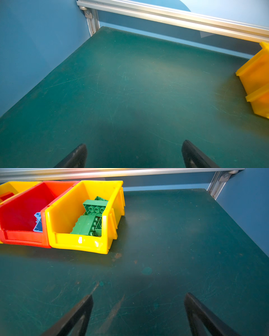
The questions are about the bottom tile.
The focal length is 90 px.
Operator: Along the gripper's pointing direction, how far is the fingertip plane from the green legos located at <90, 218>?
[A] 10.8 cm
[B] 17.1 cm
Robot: [B]
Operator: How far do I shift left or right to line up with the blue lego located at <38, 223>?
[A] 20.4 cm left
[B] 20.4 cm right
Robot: [A]
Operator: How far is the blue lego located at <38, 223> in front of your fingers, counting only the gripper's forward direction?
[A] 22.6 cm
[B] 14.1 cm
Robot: [B]
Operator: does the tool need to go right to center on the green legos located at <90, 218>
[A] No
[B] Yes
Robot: [A]
